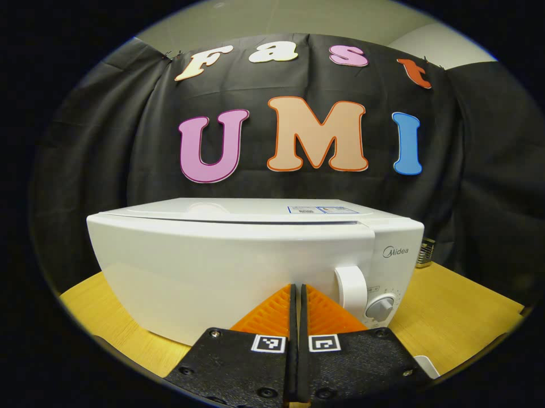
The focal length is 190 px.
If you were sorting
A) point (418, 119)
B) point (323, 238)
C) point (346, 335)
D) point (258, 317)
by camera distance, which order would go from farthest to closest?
point (418, 119)
point (323, 238)
point (258, 317)
point (346, 335)

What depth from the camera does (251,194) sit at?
591 mm

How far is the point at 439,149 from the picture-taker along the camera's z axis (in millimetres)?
498

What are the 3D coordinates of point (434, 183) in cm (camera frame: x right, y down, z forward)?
(66.3, -10.4, 52.5)

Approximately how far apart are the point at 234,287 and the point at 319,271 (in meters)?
0.075

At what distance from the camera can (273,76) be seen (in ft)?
1.798

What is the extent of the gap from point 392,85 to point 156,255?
3.148ft

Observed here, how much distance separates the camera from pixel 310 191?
1.867ft

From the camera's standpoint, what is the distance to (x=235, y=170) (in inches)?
23.06

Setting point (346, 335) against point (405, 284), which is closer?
point (346, 335)

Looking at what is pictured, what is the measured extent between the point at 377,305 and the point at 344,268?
0.245ft

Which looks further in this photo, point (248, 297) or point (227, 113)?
point (227, 113)

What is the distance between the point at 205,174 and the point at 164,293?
518 mm

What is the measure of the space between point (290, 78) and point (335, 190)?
1.706 feet

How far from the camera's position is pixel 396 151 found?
1.752 feet

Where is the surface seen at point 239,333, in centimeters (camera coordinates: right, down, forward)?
(-2.0, 7.5, 7.0)

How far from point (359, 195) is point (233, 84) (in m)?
0.698

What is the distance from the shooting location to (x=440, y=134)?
1.596ft

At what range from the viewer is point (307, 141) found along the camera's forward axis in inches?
21.24

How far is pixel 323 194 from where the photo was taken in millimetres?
567

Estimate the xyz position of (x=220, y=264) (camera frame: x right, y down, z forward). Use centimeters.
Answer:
(-4.4, 5.7, 13.9)

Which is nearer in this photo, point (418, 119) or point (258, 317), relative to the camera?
point (258, 317)

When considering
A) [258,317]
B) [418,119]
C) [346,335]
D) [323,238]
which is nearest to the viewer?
[346,335]
